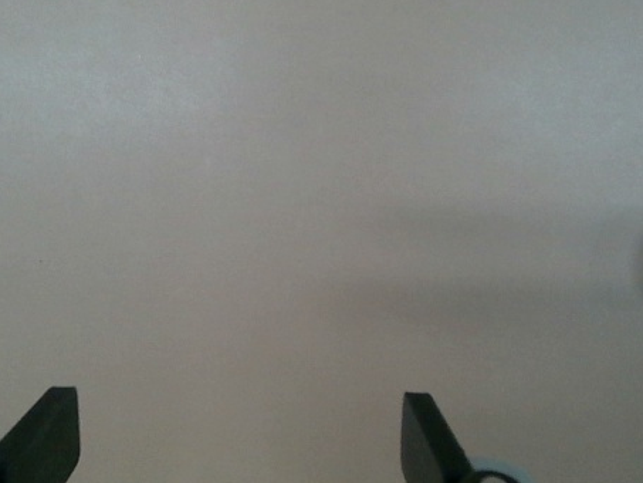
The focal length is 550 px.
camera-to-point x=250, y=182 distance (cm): 60.5
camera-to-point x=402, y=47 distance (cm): 59.3
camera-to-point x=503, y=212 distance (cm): 62.8
